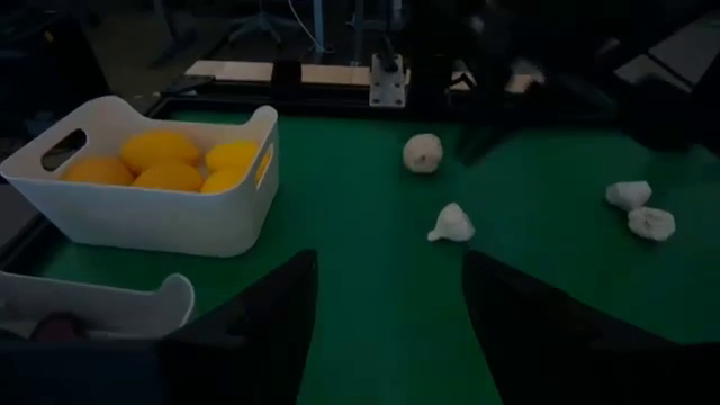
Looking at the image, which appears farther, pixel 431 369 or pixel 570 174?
pixel 570 174

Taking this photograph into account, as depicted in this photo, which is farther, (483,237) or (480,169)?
(480,169)

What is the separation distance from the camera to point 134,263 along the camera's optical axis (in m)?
0.32

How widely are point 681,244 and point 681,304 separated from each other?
78mm

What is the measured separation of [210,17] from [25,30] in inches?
75.40

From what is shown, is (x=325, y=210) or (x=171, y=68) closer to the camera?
(x=325, y=210)

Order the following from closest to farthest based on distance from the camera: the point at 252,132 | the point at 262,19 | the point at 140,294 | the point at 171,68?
1. the point at 140,294
2. the point at 252,132
3. the point at 171,68
4. the point at 262,19

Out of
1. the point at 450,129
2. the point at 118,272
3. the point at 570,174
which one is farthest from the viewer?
the point at 450,129

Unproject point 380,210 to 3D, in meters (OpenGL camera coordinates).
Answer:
(0.019, -0.005, -0.372)

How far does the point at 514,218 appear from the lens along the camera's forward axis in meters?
0.37

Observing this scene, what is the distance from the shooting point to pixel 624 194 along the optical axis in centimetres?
36.6

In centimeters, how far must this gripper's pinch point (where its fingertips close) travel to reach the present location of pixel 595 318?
5.5

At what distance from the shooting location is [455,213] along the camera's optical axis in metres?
0.33

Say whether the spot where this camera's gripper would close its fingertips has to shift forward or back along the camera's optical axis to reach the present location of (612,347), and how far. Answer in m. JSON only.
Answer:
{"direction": "back", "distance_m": 0.055}

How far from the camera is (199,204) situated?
27.3 centimetres

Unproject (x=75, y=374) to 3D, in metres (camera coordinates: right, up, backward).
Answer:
(-0.028, -0.017, -0.036)

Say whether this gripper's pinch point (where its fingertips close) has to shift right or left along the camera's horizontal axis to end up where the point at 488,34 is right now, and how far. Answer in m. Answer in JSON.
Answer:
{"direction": "right", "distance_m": 0.069}

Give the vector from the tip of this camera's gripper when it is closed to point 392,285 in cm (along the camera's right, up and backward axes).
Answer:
(1.5, -4.7, -19.6)

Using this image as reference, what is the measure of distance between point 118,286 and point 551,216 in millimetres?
405

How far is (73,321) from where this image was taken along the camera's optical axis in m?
0.25

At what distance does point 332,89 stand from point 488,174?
262 mm

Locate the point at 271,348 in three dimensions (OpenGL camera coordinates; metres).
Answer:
(-0.017, -0.026, -0.066)

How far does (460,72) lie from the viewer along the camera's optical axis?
1.597 feet

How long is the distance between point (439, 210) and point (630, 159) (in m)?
0.27

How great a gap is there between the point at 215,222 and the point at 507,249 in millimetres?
257

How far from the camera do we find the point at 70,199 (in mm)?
284

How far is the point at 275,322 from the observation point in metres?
0.07
